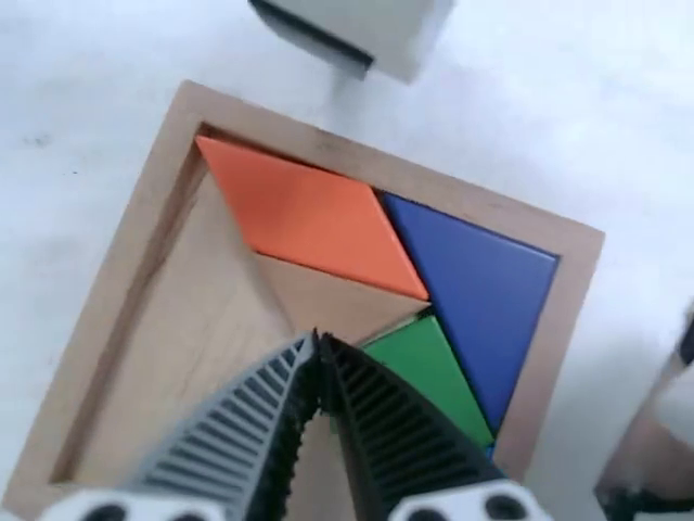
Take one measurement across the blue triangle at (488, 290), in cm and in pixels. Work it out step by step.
Physical size ≈ 3.5 cm
Endpoints: (437, 315), (558, 257)
Apparent size = √((558 − 437)² + (315 − 257)²) = 134 px
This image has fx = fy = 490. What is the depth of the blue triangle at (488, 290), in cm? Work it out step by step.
Depth = focal length × physical size / apparent size = 490 × 3.5 / 134 = 12.8 cm
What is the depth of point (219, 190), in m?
0.135
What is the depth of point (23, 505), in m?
0.128
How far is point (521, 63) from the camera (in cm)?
13.6
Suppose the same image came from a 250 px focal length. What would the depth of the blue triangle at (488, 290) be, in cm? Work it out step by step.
Depth = focal length × physical size / apparent size = 250 × 3.5 / 134 = 6.5 cm
